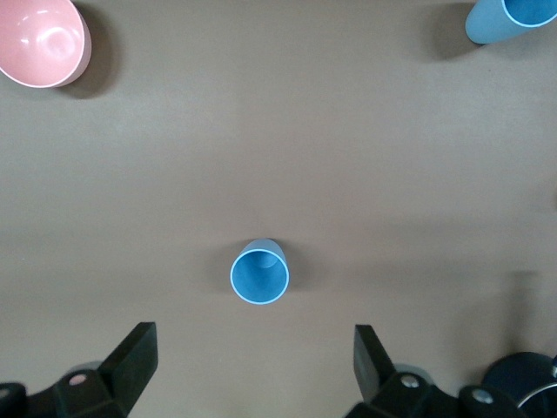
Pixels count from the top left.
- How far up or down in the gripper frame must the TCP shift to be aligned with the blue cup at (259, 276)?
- Down: 3.3 in.
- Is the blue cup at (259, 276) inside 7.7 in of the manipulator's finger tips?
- No.
